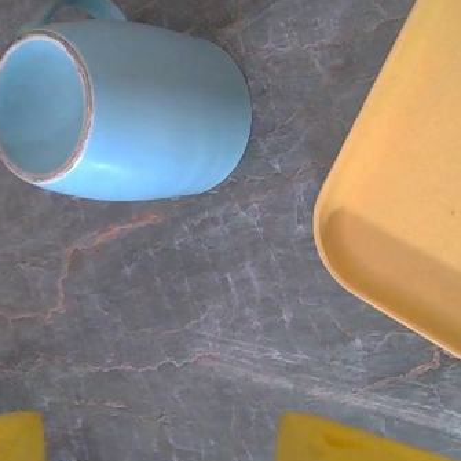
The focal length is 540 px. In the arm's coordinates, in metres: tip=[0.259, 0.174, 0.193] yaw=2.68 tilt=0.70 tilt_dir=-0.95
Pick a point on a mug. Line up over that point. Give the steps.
Mug: pixel (142, 109)
Where the gripper would land: (399, 269)
Gap right in the picture: about -0.079 m
Gap up in the picture: about 0.066 m
Picture right, in the arm's axes = (cos(yaw), sin(yaw)) = (cos(2.68), sin(2.68)) = (-0.895, 0.445)
Picture up, in the arm's axes = (-sin(yaw), cos(yaw)) = (-0.445, -0.895)
Move = gap right * picture right + gap up * picture up = -0.079 * (-0.895, 0.445) + 0.066 * (-0.445, -0.895) = (0.041, -0.094) m
Target = tip + move = (0.259, 0.174) + (0.041, -0.094) = (0.300, 0.080) m
Length of the move = sqrt(0.041^2 + (-0.094)^2) = 0.103 m
Already lined up (within 0.02 m)? 0.103 >= 0.02, so no
